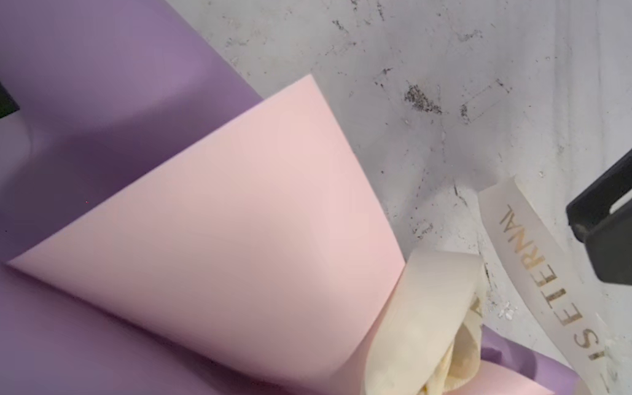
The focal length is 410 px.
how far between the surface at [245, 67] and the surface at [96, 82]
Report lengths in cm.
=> approx. 10.1 centimeters
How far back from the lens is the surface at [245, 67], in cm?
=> approx. 25.5 centimeters
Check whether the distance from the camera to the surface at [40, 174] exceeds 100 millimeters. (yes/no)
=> yes
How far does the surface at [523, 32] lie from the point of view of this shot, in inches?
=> approx. 12.1 inches
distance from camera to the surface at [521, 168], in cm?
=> approx. 26.9 centimeters
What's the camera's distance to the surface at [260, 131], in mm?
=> approx. 120 millimeters
